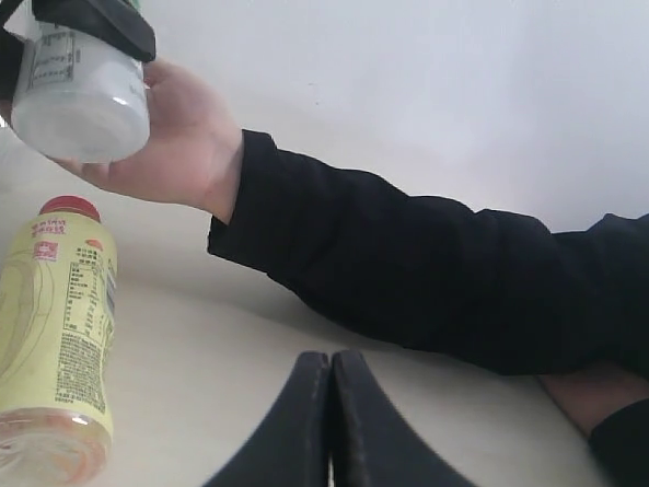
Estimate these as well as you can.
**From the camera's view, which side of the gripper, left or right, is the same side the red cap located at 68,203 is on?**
left

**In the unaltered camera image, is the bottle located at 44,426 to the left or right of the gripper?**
left

